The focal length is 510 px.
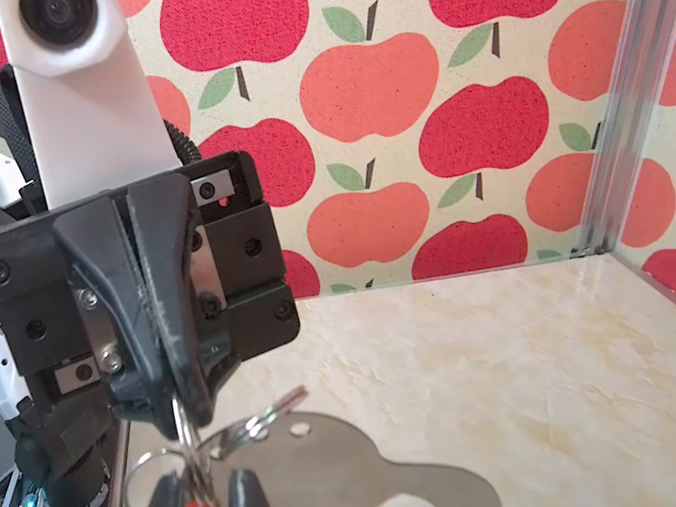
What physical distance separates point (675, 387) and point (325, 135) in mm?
470

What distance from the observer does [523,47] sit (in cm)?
75.3

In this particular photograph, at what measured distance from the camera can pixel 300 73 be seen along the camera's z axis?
0.675 metres

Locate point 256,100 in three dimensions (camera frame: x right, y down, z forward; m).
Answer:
(-0.112, -0.195, 0.675)

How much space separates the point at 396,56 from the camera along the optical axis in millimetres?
705

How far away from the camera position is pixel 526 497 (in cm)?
55.5

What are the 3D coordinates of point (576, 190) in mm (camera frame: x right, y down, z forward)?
(346, -96, 897)

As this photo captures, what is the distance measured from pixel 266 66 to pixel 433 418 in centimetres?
44.4

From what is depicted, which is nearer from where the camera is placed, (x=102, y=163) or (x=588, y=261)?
(x=102, y=163)

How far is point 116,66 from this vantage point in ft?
0.476

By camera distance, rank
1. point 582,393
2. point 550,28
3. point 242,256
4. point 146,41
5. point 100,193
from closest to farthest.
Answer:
point 100,193
point 242,256
point 146,41
point 582,393
point 550,28

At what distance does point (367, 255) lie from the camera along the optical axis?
852 millimetres

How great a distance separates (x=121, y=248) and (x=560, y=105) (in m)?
0.796

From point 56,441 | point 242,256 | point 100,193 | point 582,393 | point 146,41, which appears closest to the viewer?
point 100,193

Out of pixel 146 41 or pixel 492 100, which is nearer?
pixel 146 41

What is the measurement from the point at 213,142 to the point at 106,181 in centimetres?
55.1

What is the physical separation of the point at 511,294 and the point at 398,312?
0.515 ft

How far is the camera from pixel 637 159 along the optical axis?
84.9cm

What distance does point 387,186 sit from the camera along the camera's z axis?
0.799 meters

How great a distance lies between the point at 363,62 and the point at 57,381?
61.3 cm

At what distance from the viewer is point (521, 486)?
1.851 ft

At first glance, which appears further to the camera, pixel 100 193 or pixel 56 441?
pixel 56 441

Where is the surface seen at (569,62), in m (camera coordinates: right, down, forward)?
(0.300, -0.249, 0.783)
